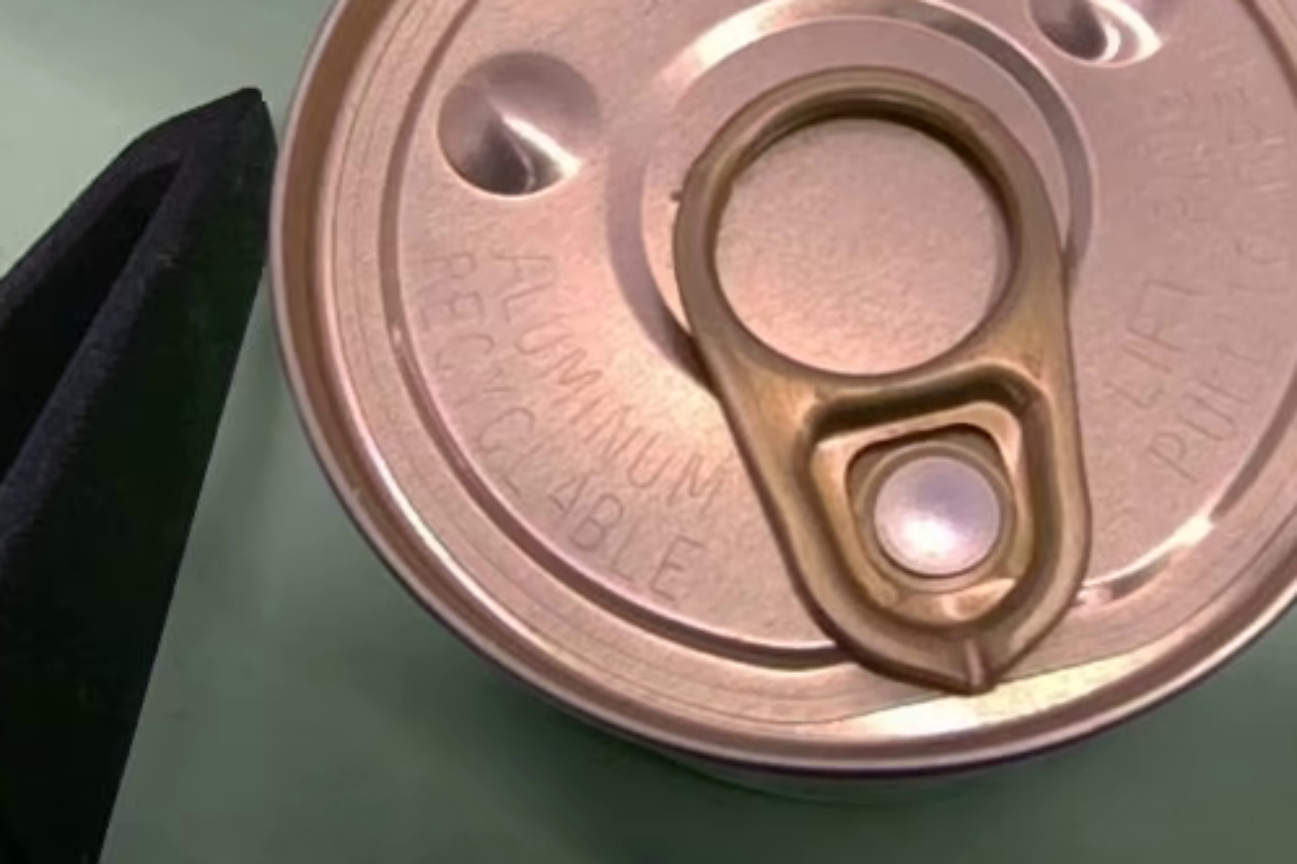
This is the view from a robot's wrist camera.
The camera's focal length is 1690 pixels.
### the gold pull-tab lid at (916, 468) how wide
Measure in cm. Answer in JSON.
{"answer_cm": 1.9}

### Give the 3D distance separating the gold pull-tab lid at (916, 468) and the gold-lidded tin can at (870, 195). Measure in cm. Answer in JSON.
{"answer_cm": 1.7}

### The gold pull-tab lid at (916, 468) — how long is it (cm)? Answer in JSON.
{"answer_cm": 3.5}

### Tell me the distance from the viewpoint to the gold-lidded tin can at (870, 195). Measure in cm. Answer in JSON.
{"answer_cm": 9.8}

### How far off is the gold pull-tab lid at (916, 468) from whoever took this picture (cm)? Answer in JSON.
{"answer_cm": 8.9}

